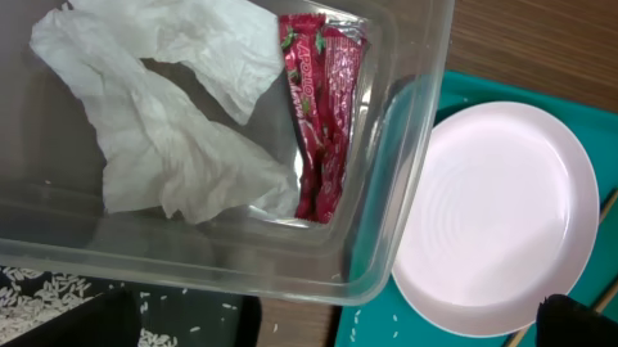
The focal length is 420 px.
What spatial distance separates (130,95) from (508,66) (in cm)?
27.8

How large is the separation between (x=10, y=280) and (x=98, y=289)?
5.2 centimetres

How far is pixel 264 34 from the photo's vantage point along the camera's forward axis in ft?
0.880

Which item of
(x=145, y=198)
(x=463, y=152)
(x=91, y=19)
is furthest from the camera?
(x=463, y=152)

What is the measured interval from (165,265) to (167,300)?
105 millimetres

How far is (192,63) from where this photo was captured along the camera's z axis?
0.266m

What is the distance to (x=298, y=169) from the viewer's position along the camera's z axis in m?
0.292

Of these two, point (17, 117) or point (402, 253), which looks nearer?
point (17, 117)

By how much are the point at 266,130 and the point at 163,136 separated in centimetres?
6.5

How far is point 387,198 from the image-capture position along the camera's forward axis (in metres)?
0.221

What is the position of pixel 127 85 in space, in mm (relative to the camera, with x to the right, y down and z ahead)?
(-104, -51, 247)

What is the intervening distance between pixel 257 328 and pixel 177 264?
126 mm

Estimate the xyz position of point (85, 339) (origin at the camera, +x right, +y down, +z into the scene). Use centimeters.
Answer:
(-4.1, 3.0, 8.0)

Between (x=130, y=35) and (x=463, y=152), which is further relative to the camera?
(x=463, y=152)

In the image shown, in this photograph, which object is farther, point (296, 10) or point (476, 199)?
point (476, 199)

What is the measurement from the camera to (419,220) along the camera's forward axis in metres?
0.322

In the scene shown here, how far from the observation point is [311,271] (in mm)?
281

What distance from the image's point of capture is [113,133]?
268mm

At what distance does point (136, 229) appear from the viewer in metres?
0.261

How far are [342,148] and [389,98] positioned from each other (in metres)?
0.055

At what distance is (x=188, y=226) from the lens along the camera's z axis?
268 millimetres

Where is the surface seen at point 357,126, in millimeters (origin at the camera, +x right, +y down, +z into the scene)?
(35, -33, 290)

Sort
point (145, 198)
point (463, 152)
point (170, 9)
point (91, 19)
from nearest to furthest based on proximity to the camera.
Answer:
point (91, 19) < point (170, 9) < point (145, 198) < point (463, 152)
